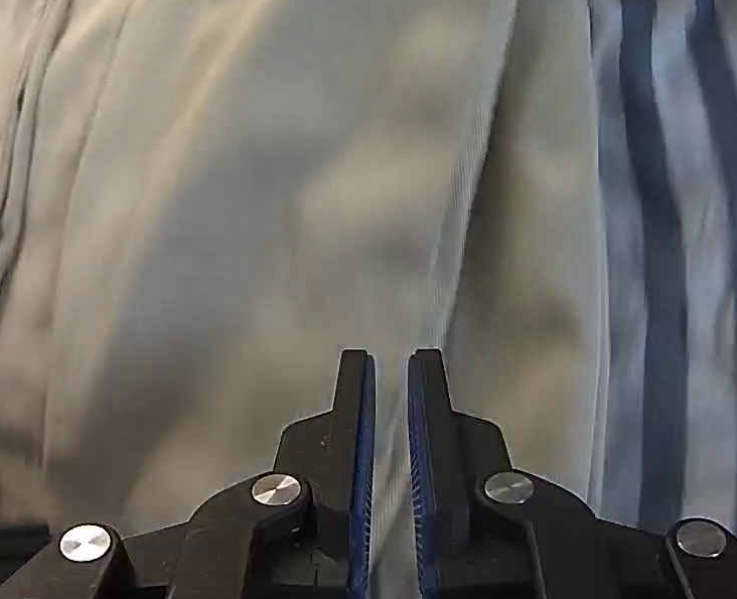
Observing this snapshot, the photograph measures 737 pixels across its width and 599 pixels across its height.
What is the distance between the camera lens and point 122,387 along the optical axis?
0.18 m

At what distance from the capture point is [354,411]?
0.330ft

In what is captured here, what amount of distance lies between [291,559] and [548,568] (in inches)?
1.27

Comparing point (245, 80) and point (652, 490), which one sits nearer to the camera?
point (652, 490)

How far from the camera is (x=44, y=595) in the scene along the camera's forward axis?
61 mm

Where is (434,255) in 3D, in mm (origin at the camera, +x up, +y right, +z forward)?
(10, 15, 142)

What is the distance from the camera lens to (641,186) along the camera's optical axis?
0.14 meters

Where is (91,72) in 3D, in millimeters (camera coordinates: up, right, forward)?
(110, -142, 276)

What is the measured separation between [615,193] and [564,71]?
0.108 feet

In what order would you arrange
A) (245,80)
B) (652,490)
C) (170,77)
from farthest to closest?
(170,77) > (245,80) > (652,490)

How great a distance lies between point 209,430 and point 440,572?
11.0 cm

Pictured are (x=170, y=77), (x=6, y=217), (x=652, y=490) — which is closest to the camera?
(x=652, y=490)

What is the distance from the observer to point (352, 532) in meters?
0.08

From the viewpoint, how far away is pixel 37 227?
0.28m

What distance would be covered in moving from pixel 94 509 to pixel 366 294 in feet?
0.42

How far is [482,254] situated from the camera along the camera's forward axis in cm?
14.2

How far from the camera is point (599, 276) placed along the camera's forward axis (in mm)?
129

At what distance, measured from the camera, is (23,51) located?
0.32 metres

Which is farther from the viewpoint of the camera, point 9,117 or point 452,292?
point 9,117

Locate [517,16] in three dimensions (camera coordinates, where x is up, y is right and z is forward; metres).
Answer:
(0.072, 0.039, 0.145)

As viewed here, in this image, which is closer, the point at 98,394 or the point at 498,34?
the point at 498,34

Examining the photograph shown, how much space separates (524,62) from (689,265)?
64 mm

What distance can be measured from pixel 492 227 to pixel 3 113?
31.9cm
